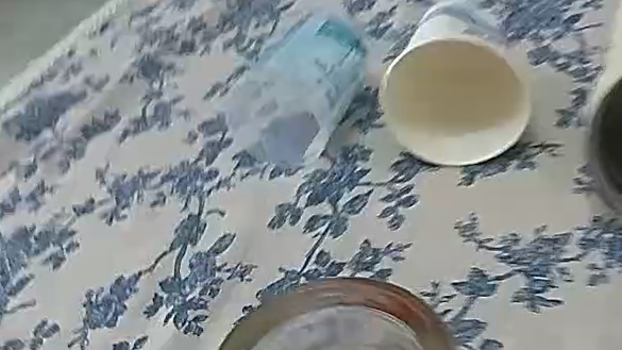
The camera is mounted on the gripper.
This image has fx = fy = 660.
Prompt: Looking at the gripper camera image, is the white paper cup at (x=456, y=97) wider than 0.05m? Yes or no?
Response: yes

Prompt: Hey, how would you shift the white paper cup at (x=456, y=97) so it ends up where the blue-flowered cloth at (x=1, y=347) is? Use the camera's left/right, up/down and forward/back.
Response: 0.229m to the left, 0.125m down, 0.028m back

